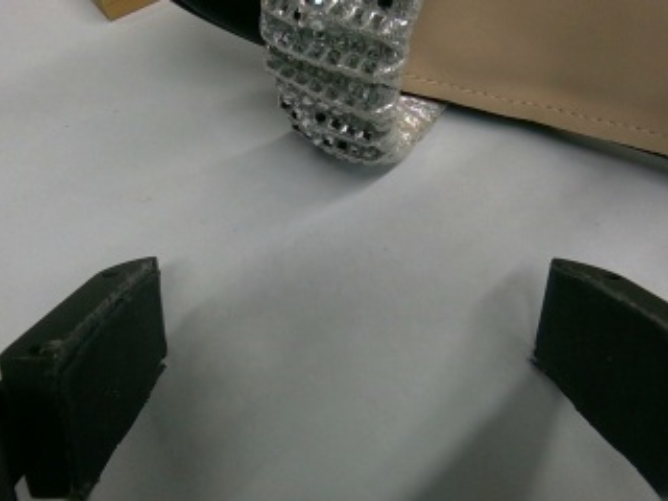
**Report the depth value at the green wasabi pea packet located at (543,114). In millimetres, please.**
No green wasabi pea packet in view, so I can't say.

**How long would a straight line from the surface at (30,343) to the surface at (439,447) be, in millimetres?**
82 millimeters

